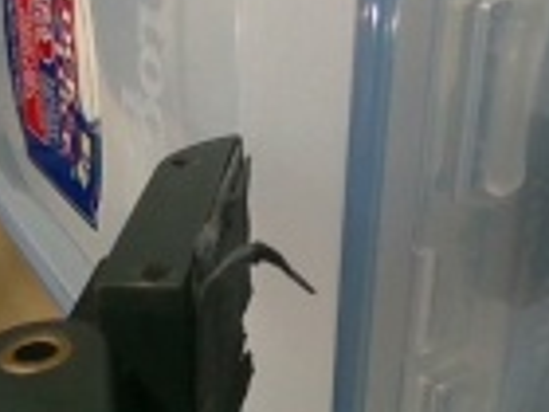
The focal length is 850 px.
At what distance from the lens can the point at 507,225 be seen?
91 millimetres

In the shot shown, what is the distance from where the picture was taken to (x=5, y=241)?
0.408 meters

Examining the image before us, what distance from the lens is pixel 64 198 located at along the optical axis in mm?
215

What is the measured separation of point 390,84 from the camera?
0.079 m

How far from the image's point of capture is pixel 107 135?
18.4 cm

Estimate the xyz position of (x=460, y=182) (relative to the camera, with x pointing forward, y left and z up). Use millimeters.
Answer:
(86, -19, 2)

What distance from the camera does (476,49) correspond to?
82mm

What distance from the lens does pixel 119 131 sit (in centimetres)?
17.8

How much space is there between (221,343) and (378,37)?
1.28 inches

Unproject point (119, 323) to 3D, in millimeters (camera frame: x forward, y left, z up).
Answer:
(74, 13, -10)

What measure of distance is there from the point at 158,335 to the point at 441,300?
0.106 ft

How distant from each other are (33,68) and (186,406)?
0.508 feet

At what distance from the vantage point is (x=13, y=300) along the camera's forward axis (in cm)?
38.4

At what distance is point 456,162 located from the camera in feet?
0.280

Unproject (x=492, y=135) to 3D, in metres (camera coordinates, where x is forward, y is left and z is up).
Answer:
(0.086, -0.023, 0.007)
